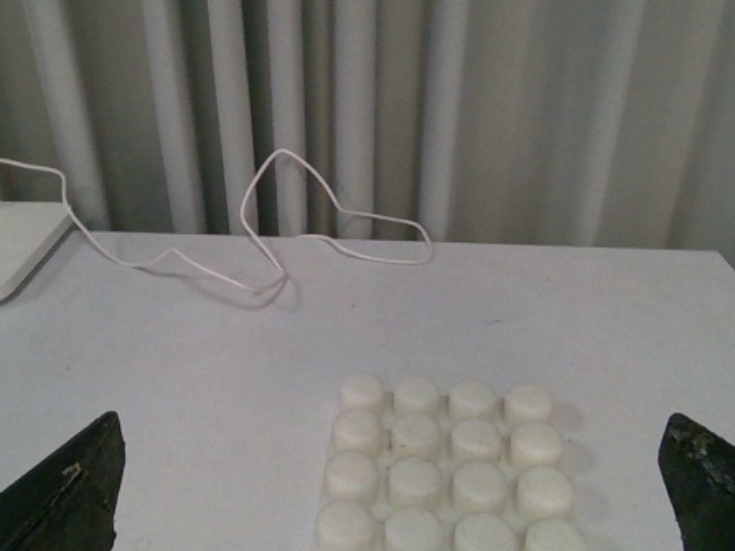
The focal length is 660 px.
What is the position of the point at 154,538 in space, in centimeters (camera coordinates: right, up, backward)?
(-10.5, -13.0, -31.4)

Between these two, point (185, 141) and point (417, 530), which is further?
point (185, 141)

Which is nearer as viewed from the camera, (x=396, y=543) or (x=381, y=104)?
(x=396, y=543)

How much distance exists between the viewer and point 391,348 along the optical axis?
453 millimetres

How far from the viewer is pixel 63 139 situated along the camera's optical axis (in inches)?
23.12

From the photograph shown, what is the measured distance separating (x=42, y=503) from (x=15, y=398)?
1.219ft

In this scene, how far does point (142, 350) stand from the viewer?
442mm

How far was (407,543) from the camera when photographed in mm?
304

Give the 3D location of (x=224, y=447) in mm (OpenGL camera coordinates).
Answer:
(-81, -98, -368)

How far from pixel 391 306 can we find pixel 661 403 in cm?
19.3

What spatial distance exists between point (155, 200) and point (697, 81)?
1.633 feet

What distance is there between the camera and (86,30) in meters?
0.565

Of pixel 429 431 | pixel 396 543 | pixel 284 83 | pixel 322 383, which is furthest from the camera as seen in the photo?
pixel 284 83

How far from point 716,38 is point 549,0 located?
13.7 centimetres

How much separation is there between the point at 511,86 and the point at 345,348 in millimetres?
278

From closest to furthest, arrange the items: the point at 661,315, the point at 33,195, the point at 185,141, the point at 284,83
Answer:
the point at 661,315
the point at 284,83
the point at 185,141
the point at 33,195

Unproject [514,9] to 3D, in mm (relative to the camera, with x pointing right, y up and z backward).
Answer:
(118, 214, -536)

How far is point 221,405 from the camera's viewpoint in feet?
1.310

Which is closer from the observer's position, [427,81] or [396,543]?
[396,543]

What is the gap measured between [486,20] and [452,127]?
0.088m

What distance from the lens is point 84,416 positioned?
1.261 ft

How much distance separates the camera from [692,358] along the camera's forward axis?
0.455m

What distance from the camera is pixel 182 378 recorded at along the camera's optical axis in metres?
0.419
